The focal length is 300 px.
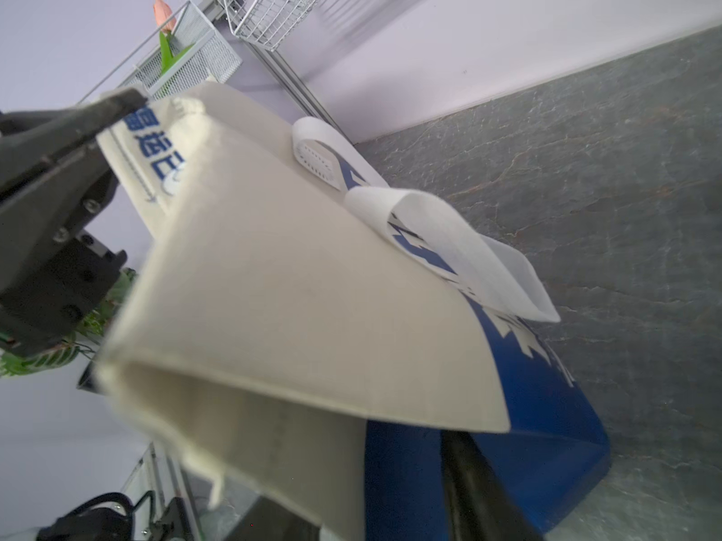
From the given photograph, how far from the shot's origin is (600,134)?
0.311 m

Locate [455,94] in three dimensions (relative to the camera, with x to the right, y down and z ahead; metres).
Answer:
(0.176, -0.303, 0.540)

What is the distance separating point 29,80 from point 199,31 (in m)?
0.271

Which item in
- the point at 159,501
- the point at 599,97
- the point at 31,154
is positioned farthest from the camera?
the point at 159,501

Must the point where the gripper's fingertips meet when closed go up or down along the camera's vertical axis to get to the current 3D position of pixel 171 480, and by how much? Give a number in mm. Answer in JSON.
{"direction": "down", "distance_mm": 272}

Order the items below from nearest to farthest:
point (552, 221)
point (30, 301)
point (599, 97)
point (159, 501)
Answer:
point (30, 301) < point (552, 221) < point (599, 97) < point (159, 501)

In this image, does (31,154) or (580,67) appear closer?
(31,154)

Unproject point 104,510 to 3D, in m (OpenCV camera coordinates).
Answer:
(-0.288, 0.252, 0.370)

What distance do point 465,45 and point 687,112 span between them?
0.319m

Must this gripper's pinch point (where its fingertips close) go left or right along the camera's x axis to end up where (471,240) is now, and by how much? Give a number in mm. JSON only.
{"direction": "right", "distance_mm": 34}

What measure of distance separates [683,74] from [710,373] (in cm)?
29.0

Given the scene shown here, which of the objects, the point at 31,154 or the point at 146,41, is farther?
the point at 146,41

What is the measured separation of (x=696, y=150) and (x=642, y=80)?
0.122 meters

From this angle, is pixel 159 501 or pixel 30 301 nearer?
pixel 30 301

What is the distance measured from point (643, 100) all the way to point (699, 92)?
4.3 cm

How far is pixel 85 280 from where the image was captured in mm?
155

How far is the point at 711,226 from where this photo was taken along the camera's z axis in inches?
8.22

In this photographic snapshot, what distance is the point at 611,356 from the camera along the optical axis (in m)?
0.213

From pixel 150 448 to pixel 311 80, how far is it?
80.8 centimetres

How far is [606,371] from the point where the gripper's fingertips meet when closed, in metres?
0.207

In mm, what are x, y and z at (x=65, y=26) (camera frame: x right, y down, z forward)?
(-476, -368, 516)

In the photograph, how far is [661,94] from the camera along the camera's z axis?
0.285m

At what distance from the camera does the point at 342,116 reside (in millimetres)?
756

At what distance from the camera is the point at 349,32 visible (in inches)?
22.13

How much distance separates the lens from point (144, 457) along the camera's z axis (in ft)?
2.089

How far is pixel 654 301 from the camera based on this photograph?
0.210 m

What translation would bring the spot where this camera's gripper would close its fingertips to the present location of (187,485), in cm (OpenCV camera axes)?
(-27.2, 25.9, 39.7)
